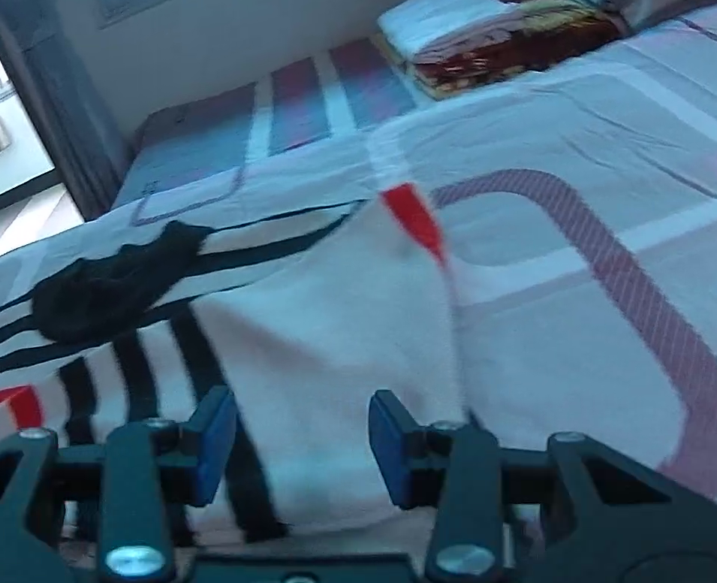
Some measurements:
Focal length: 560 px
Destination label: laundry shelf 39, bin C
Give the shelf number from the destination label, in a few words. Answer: Shelf 39
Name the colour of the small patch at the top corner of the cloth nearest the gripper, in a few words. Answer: Bright red
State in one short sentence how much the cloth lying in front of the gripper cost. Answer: The photo can't show how much that cloth cost.
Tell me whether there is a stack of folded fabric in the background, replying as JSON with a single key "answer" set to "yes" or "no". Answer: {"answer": "yes"}
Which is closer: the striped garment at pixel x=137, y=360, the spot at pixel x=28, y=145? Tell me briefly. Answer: Looks like the striped garment at pixel x=137, y=360.
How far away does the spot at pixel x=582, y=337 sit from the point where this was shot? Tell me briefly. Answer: 238 mm, roughly.
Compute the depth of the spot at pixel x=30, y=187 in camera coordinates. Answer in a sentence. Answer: It's roughly 2968 mm from the lens.
